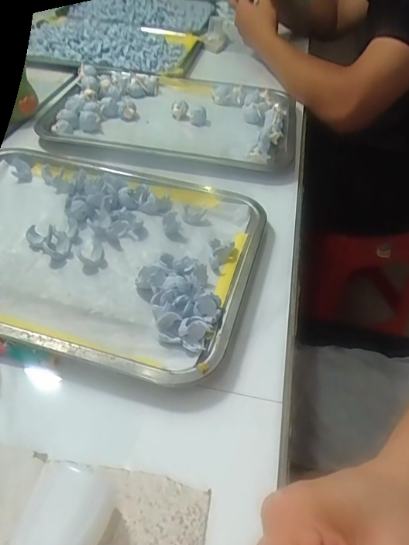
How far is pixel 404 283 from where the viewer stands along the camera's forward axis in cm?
128.9

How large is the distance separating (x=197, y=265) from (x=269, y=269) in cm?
7.5

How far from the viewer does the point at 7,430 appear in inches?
12.22

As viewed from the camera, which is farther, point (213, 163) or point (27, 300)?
point (213, 163)

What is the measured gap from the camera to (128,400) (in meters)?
0.33

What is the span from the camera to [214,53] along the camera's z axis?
2.993 feet

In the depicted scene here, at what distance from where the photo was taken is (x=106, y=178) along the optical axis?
50.9 centimetres

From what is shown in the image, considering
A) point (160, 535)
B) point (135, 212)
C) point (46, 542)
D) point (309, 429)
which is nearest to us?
point (46, 542)

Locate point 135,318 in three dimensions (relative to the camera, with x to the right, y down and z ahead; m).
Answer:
(-0.058, 0.039, 0.372)

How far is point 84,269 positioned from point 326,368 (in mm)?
581

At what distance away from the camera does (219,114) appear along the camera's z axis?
68.0 cm

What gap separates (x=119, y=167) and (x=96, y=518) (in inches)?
15.53

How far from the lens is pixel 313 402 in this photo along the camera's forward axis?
774mm

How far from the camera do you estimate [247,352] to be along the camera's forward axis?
36.6 centimetres

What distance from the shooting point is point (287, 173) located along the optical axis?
0.56 metres

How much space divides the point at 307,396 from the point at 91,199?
20.77 inches

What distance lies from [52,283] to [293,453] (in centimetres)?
48.6

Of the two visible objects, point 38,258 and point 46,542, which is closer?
point 46,542

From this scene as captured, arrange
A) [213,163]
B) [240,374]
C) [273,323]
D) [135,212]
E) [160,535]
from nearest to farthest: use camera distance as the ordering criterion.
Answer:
[160,535] < [240,374] < [273,323] < [135,212] < [213,163]

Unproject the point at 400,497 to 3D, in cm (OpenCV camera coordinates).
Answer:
(8.3, 9.5, 18.5)

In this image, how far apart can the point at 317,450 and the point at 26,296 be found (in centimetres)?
53.3

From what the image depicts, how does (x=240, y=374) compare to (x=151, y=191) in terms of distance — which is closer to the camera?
(x=240, y=374)

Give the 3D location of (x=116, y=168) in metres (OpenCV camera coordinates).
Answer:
(-0.107, -0.127, 0.530)
